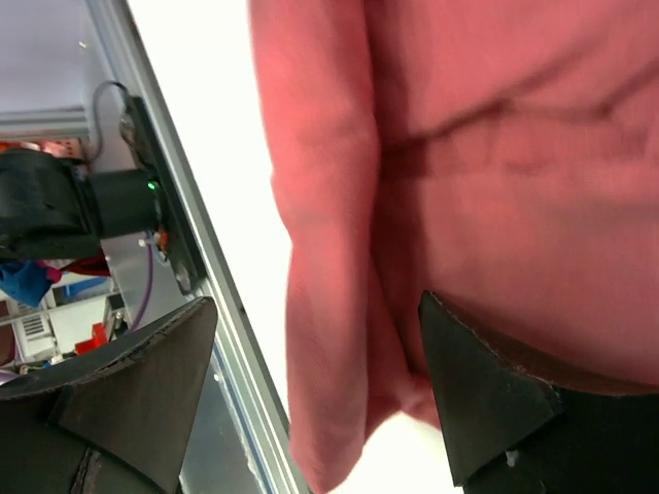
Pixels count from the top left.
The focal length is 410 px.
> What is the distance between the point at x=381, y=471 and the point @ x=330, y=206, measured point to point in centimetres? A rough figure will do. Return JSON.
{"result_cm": 16}
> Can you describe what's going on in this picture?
A rumpled red cloth lies on a white surface, with two dark gripper fingers reaching in from the bottom of the view. To the left, past a metallic edge, there is black equipment with cables and a blurry clutter of colourful items.
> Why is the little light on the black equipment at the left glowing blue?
It's glowing green, not blue.
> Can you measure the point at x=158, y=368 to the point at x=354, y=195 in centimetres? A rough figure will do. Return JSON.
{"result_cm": 8}
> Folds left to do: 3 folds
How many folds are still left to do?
3 folds
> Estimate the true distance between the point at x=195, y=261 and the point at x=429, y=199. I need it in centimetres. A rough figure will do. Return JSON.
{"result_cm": 28}
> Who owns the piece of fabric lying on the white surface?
I can't tell from the photo.
